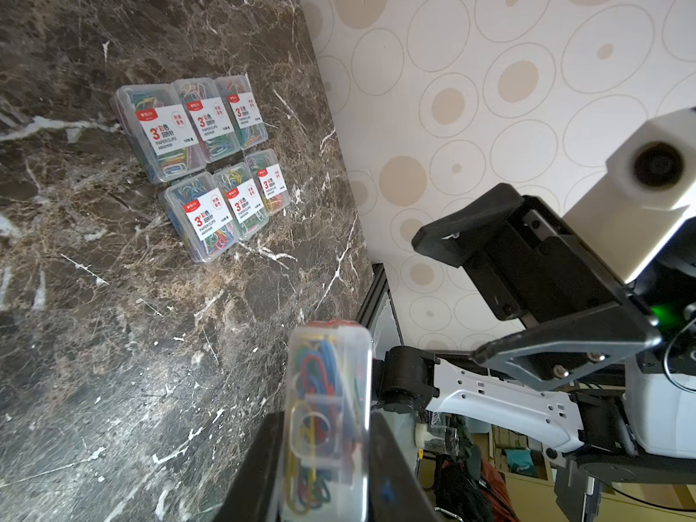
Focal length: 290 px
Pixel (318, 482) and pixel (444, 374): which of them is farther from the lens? pixel (444, 374)
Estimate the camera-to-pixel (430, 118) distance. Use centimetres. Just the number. 59.4
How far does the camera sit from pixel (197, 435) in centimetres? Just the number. 25.9
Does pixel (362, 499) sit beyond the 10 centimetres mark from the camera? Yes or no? No.
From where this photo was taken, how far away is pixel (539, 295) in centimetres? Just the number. 21.5
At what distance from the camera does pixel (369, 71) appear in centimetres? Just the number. 58.8
